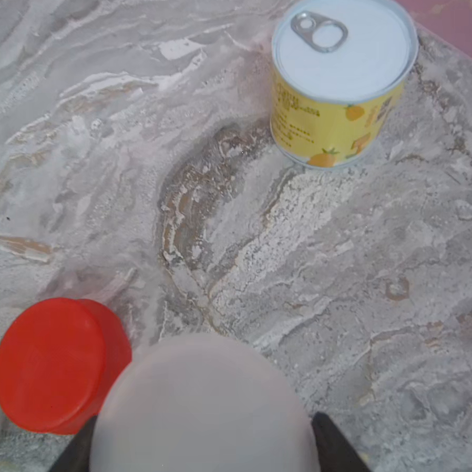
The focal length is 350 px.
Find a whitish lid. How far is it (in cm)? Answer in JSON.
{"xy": [351, 72], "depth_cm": 18.5}
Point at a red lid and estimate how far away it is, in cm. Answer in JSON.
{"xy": [63, 355], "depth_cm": 19.1}
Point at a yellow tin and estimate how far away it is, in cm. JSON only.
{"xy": [344, 39], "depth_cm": 19.2}
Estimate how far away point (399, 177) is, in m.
0.23
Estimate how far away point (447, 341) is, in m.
0.19
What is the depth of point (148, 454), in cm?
8.5
